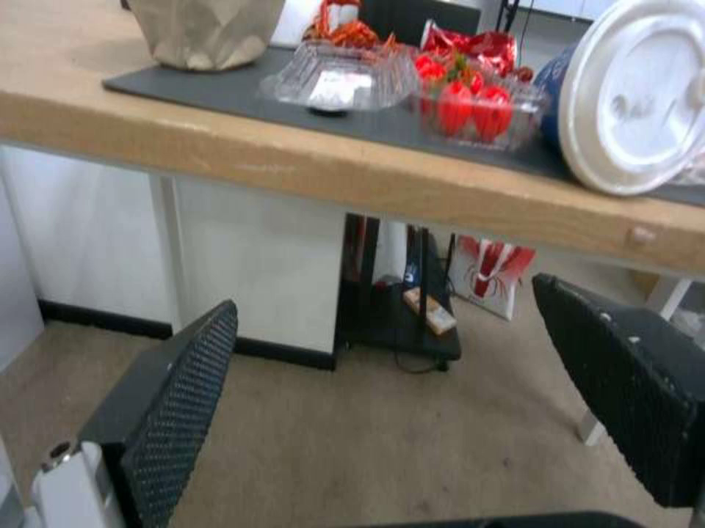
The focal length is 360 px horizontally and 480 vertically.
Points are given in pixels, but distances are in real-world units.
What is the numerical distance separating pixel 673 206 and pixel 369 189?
0.18 m

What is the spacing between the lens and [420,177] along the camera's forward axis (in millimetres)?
204

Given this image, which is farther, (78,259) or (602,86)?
(78,259)

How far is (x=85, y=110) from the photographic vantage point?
0.20 meters

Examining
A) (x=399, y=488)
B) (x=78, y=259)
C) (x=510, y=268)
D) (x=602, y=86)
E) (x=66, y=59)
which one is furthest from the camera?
(x=510, y=268)

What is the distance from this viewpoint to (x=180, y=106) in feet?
0.76

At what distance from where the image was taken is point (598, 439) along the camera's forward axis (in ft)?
3.54

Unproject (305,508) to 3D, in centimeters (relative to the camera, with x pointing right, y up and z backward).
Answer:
(-10.8, -40.4, -81.7)

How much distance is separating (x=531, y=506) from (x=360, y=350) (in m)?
0.57

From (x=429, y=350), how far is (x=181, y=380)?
1113mm

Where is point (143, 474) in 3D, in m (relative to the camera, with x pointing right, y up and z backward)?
(-0.043, -0.031, -0.073)

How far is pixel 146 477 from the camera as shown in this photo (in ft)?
0.24

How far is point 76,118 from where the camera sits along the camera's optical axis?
0.20m

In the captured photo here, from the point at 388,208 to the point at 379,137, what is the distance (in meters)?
0.05

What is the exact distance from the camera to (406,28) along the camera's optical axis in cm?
65.3

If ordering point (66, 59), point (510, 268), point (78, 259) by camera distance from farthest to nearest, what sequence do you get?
point (510, 268)
point (78, 259)
point (66, 59)

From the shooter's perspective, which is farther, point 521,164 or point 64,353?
point 64,353

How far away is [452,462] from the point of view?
3.136 ft

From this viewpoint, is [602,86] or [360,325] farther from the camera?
[360,325]

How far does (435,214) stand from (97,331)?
1220 millimetres

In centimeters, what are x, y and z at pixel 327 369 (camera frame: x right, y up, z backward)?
(-7.8, -22.7, -111.8)

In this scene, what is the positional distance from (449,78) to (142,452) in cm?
30.5

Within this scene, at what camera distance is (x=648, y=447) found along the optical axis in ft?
0.24
